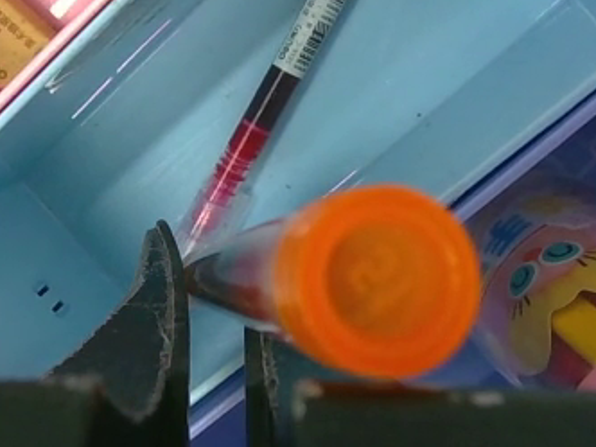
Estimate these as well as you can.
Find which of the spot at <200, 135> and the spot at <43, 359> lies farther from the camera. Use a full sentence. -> From the camera's viewpoint, the farther of the spot at <200, 135> and the spot at <43, 359> is the spot at <200, 135>.
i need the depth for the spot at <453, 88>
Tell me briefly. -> The spot at <453, 88> sits 7.9 inches from the camera.
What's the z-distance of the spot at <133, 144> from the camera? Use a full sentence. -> From the lens, the spot at <133, 144> is about 8.2 inches away.
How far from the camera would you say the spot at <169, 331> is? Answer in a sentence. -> The camera's distance to the spot at <169, 331> comes out to 3.7 inches.
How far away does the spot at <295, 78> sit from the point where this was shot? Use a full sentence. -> The distance from the camera to the spot at <295, 78> is 7.6 inches.
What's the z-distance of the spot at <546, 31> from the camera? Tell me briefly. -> The spot at <546, 31> is at a depth of 7.4 inches.
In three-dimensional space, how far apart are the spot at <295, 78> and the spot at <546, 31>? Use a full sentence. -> The 3D distance between the spot at <295, 78> and the spot at <546, 31> comes to 2.7 inches.
